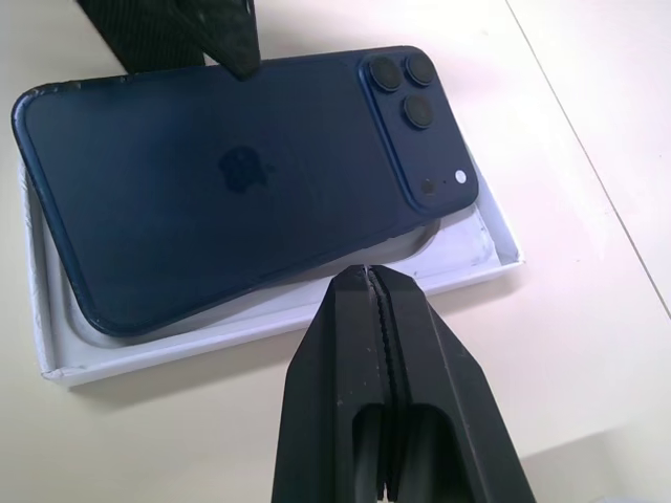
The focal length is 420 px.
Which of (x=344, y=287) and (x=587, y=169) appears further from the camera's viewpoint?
(x=587, y=169)

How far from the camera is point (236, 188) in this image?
0.459 ft

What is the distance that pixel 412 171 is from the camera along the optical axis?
6.85 inches

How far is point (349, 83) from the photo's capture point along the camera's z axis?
171 mm

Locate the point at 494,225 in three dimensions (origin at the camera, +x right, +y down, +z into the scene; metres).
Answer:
(0.079, -0.012, 0.199)

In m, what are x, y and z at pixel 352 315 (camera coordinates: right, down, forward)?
(0.004, 0.011, 0.071)

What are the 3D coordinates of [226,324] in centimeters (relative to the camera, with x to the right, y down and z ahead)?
(-3.5, 2.5, 14.1)

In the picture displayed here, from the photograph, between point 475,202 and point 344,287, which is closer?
point 344,287

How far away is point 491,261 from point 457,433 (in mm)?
154

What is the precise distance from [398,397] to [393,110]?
0.471 ft

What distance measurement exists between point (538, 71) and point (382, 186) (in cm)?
18.2

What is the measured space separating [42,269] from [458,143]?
0.562 ft

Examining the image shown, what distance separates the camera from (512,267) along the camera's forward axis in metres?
0.194

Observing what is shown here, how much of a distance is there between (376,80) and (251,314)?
0.360 feet

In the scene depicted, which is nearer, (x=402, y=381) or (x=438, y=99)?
(x=402, y=381)

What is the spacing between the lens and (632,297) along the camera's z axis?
0.228 metres

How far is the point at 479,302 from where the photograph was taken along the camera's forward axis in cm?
18.6

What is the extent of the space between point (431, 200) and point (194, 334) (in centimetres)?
10.8

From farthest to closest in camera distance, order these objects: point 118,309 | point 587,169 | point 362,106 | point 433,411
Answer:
point 587,169 > point 362,106 > point 118,309 > point 433,411

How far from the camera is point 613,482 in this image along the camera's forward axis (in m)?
0.179

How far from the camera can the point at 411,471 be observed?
0.063 m

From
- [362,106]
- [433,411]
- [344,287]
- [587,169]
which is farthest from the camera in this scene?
[587,169]

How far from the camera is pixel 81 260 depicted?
0.393 ft
